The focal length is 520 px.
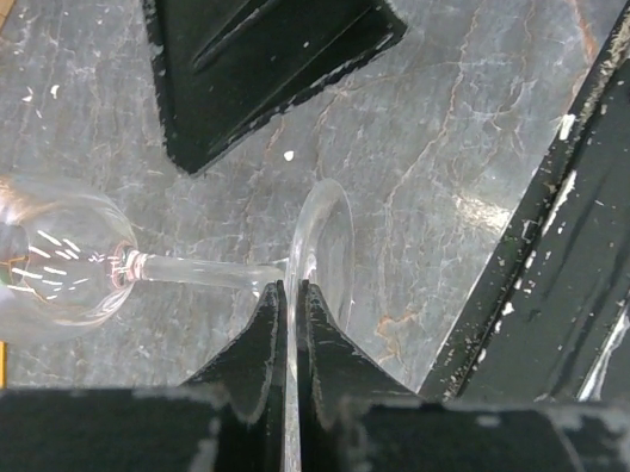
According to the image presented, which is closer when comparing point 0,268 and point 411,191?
point 0,268

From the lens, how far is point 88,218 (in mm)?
190

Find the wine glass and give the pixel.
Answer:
(10,258)

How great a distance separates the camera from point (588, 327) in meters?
0.313

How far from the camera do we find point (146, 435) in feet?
0.104

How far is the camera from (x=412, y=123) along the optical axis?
34.7 cm

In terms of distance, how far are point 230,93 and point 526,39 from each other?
0.272 m

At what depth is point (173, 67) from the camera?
13.2 centimetres

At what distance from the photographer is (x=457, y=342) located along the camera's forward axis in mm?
329

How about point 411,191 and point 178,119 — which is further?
point 411,191

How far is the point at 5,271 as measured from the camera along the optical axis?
176 mm

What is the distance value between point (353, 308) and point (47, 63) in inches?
12.25

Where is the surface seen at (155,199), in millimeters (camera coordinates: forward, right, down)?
(378, -118, -27)

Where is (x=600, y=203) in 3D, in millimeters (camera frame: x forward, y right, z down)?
(318, 174, -20)

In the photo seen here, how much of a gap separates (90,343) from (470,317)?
27.1cm

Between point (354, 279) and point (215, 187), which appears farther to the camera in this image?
point (215, 187)

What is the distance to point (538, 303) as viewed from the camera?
320 millimetres

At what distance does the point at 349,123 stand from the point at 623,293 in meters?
0.201
